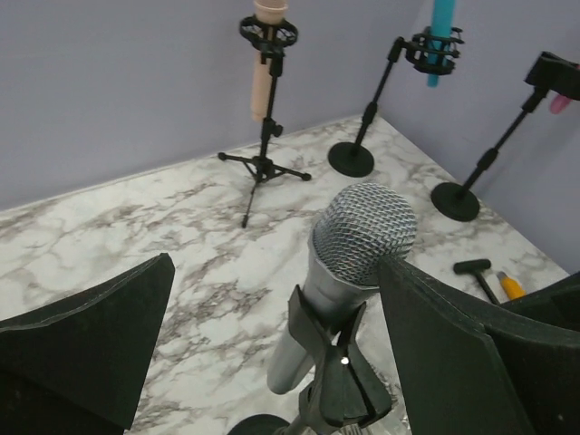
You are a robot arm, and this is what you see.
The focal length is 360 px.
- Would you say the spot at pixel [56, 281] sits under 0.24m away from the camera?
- No
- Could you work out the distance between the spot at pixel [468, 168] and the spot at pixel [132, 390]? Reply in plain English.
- Roughly 0.906m.
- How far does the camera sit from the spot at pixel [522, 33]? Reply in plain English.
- It's about 0.674m away.
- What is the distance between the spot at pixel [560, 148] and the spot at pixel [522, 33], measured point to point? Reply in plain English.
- I get 0.232m.
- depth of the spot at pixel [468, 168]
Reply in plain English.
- Somewhere near 0.859m.
